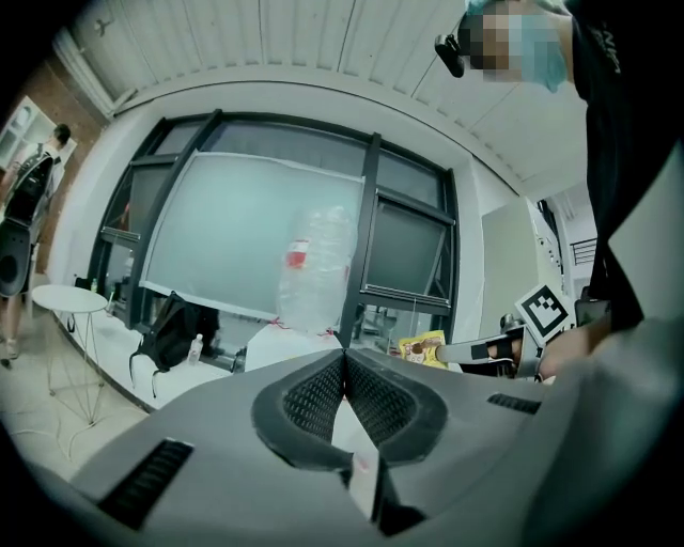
Query: how far apart the surface at (483, 281) and the packet near (421, 347)
Reply in plain English.
Result: I'd say 137.7 centimeters.
Query: Work out how far the surface at (263, 225) is from the surface at (230, 278). Reply in plain English.
Result: Just about 45.6 centimeters.
Query: the surface at (483, 281) or the packet near (421, 347) nearer to camera
Reply in plain English.
Result: Should be the packet near (421, 347).
Query: how far away is the surface at (243, 309) from the camera in this shot
Reply in plain English.
Result: It's about 102.0 centimeters away.
